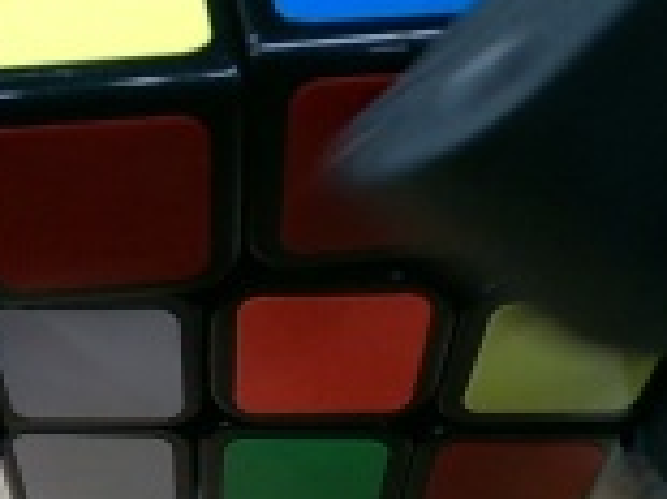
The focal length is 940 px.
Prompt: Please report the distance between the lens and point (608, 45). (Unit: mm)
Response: I'd say 45 millimetres.

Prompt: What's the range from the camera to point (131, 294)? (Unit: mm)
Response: I'd say 70 millimetres.

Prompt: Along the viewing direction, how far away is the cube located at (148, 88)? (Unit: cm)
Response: It's 5.7 centimetres away.

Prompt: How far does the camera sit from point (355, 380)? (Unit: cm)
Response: Its depth is about 8.0 centimetres.

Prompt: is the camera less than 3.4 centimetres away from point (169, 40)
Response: No.

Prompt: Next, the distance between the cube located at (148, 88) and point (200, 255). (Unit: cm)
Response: 1.5 centimetres or so.

